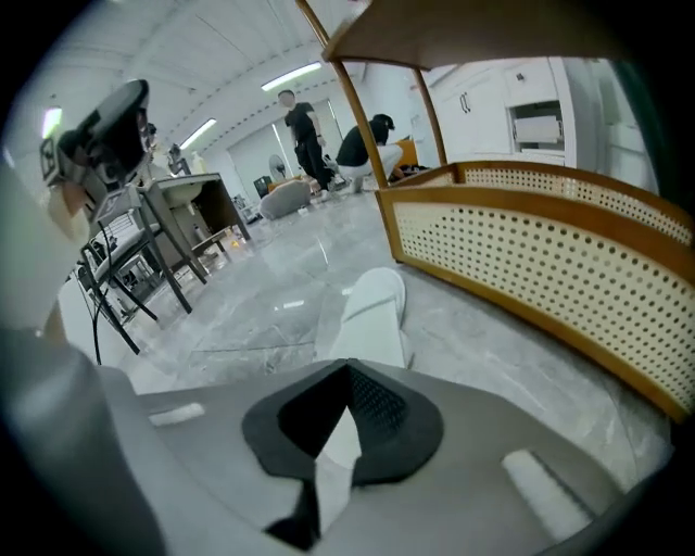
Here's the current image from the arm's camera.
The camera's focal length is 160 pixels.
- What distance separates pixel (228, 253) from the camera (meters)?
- Estimated at 1.410m.
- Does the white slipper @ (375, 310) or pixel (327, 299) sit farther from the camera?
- Pixel (327, 299) is the farther one.
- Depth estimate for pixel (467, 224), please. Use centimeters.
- 17.2cm from the camera.
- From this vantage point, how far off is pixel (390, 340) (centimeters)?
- 22.4cm or so.
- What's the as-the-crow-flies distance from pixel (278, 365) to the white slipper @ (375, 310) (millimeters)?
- Around 194mm, point to point.
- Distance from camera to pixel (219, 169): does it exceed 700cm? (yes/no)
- No
